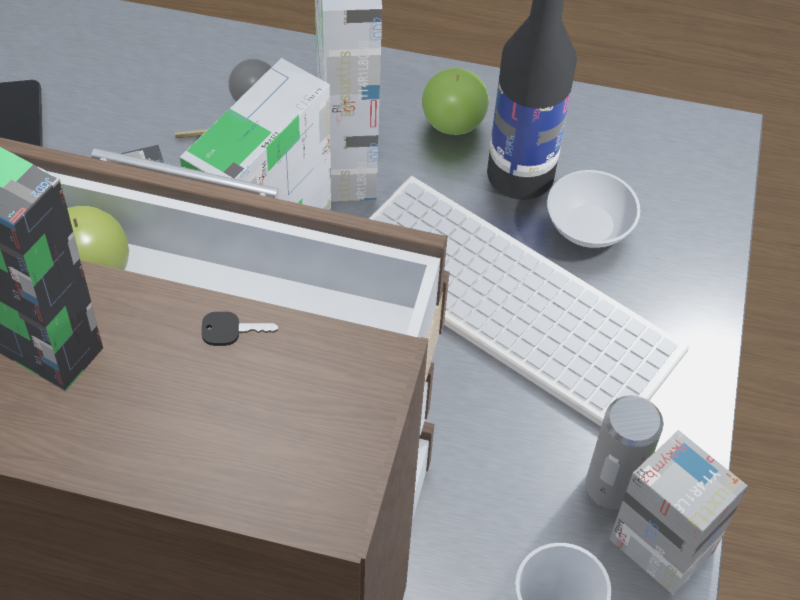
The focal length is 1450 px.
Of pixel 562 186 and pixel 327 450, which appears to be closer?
pixel 327 450

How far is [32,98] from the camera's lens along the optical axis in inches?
64.99

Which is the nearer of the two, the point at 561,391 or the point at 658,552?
the point at 658,552

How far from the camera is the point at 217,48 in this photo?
1.72 m

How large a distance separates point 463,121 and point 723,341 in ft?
1.22

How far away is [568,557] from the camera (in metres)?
1.27

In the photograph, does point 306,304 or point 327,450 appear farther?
point 306,304

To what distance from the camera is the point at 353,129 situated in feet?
4.90

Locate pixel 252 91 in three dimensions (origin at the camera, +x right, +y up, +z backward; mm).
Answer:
(-144, 203, -1412)

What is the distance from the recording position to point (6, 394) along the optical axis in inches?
37.63

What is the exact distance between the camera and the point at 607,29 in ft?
8.90

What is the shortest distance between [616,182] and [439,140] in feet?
0.69

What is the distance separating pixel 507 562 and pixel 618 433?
0.17 meters

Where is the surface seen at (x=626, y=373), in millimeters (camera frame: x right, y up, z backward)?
(228, -74, -1459)

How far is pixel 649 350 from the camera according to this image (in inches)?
58.08

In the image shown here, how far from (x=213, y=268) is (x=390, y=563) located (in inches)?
10.35

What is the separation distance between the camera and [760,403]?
2265mm
